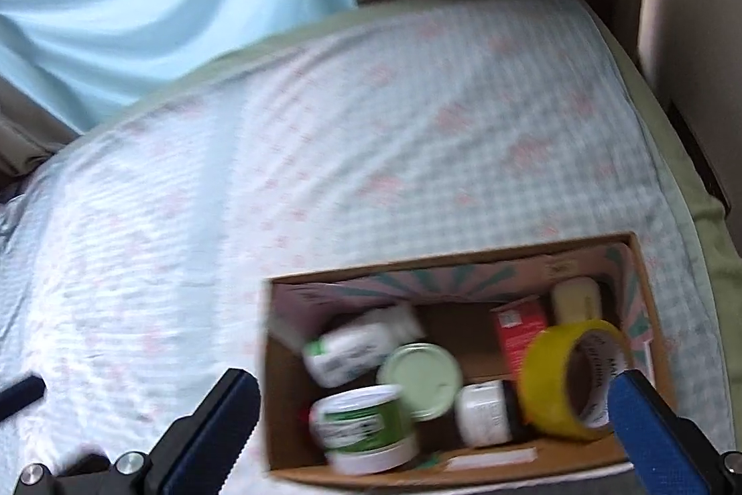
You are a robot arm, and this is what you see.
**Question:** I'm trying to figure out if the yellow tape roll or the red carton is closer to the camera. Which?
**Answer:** That's the yellow tape roll.

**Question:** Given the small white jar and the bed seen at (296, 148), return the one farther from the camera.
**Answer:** I'd go with the bed.

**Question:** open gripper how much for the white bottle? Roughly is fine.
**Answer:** It's about 2 inches across.

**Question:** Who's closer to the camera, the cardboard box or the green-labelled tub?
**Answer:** The green-labelled tub, it seems.

